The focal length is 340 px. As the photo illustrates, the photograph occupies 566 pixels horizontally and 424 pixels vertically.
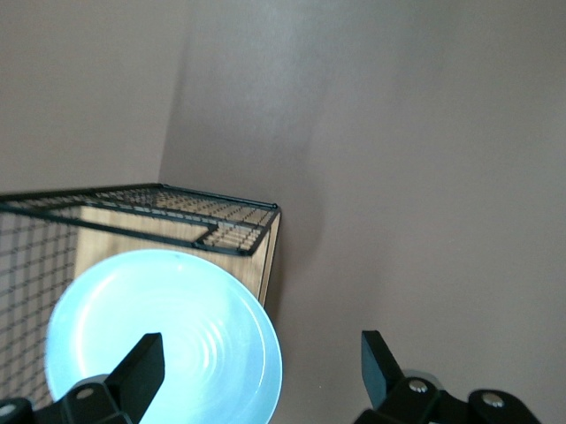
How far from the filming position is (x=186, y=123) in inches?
16.31

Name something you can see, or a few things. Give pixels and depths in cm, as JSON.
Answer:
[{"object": "plate", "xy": [199, 331], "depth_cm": 26.4}]

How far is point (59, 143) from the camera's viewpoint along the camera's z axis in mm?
424

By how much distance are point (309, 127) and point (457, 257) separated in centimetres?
24.3

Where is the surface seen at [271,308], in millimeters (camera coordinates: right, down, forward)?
(-17, 123, 441)

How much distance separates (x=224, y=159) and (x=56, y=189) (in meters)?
0.221

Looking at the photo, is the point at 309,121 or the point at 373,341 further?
the point at 309,121

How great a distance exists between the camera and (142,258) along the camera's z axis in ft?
0.811

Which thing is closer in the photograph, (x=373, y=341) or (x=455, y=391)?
(x=373, y=341)

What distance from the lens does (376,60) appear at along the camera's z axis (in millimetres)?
397

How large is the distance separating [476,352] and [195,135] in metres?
0.450

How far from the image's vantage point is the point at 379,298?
0.434m

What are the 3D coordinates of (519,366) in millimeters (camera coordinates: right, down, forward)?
(303, 198, 438)

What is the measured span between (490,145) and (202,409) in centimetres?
41.3

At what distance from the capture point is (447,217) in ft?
1.369

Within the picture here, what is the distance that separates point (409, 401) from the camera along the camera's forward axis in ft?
0.317

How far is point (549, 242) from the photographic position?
1.365 ft
